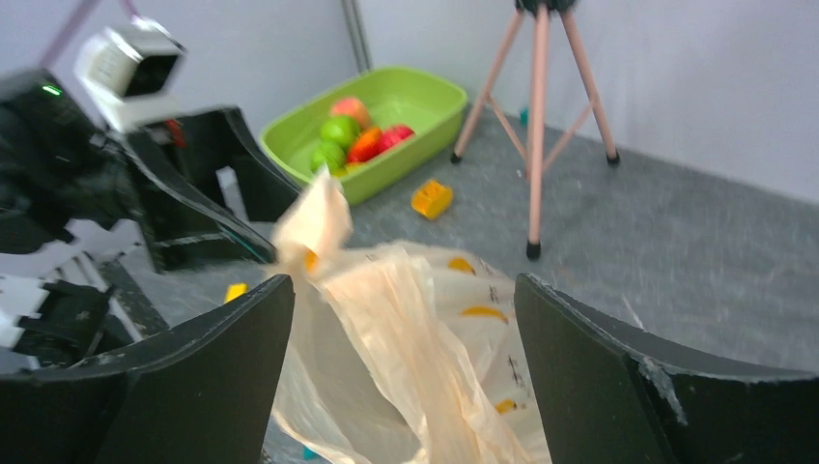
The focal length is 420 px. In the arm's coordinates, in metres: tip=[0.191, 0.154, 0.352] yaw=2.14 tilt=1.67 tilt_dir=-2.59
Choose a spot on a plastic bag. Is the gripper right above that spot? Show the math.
Plastic bag: at (405, 391)
Spot straight below the gripper: (443, 422)
Gap right in the image ≈ -0.020 m
Gap up in the image ≈ 0.012 m
Image right, in the arm's axes = (cos(yaw), sin(yaw)) = (cos(2.14), sin(2.14)) = (-0.539, 0.842)
Image up, in the arm's axes = (-sin(yaw), cos(yaw)) = (-0.842, -0.539)
Move = gap right * image right + gap up * image up = -0.020 * (-0.539, 0.842) + 0.012 * (-0.842, -0.539) = (0.001, -0.023) m
Goal = tip + move = (0.191, 0.154) + (0.001, -0.023) = (0.192, 0.131) m
Length of the move = sqrt(0.001^2 + (-0.023)^2) = 0.023 m
Lined up (within 0.02 m)? 0.023 >= 0.02, so no
